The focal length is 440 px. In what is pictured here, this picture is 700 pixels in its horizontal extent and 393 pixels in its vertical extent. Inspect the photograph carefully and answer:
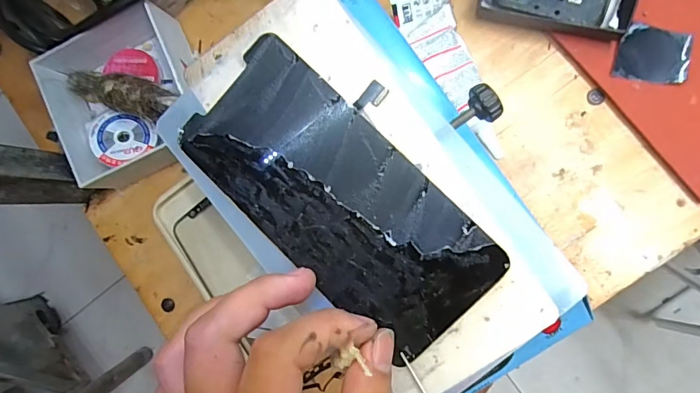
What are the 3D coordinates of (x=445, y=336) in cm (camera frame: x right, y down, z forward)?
(4.2, 6.2, 19.4)

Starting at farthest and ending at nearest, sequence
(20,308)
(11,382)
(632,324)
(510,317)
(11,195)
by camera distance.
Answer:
(20,308), (632,324), (11,382), (11,195), (510,317)

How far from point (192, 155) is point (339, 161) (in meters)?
0.072

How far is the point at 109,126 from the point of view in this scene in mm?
327

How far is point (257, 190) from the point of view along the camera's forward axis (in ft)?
0.674

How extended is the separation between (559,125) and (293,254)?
0.733 ft

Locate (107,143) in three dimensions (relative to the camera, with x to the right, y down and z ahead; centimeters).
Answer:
(-17.9, -4.0, 32.5)

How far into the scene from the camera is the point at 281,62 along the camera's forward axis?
0.199 meters

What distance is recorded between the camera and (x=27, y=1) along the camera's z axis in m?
0.343

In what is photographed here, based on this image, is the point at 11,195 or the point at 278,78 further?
the point at 11,195

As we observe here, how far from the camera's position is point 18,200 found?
0.303 metres

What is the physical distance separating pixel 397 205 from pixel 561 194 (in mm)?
180

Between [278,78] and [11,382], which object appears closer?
[278,78]

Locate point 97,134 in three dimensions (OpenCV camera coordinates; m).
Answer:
(-0.186, -0.046, 0.324)

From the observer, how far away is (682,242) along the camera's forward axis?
302 millimetres

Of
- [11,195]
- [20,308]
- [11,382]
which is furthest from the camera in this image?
[20,308]

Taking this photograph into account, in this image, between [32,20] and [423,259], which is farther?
[32,20]

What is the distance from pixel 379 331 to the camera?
185 mm

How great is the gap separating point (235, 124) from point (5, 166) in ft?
0.597

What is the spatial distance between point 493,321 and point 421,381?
1.63 inches

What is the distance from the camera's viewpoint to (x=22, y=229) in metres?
1.091

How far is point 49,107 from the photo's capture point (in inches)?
12.50

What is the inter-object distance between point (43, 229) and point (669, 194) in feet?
4.104
